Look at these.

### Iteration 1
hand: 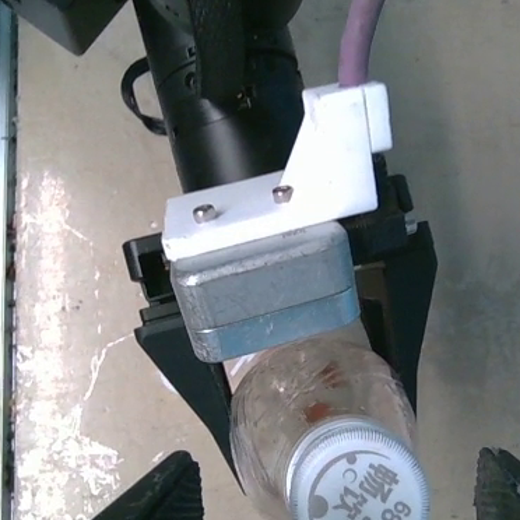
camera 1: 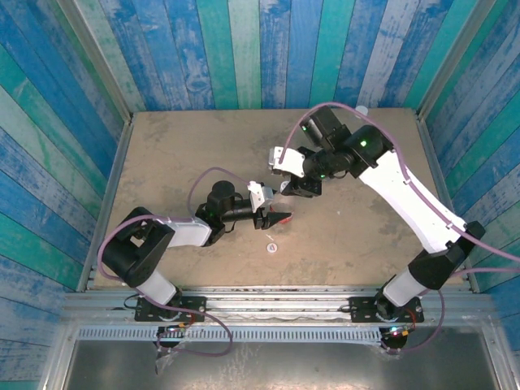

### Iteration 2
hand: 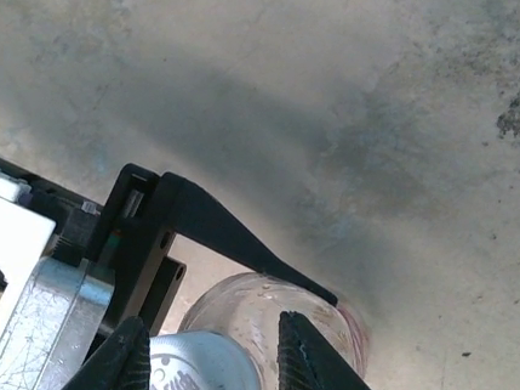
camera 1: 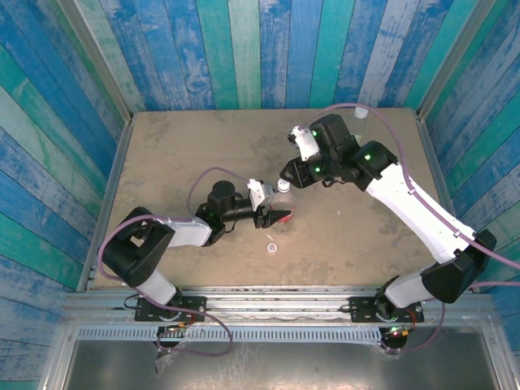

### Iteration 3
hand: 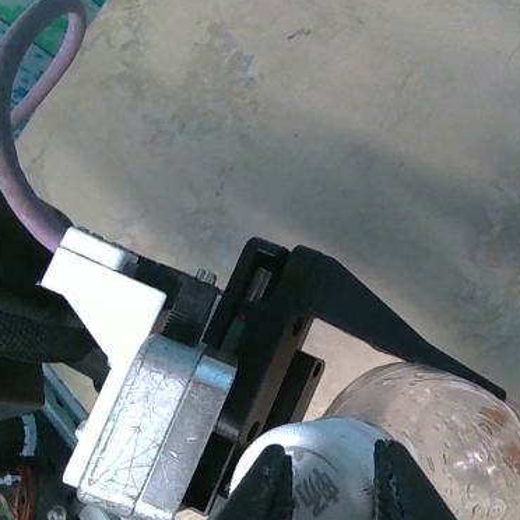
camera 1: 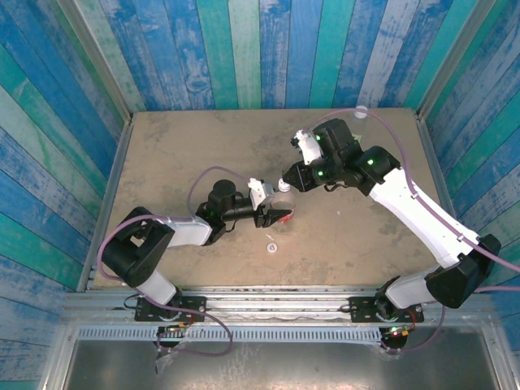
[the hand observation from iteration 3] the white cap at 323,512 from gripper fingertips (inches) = 0.4
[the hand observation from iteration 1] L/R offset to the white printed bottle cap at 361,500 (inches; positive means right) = 0.2
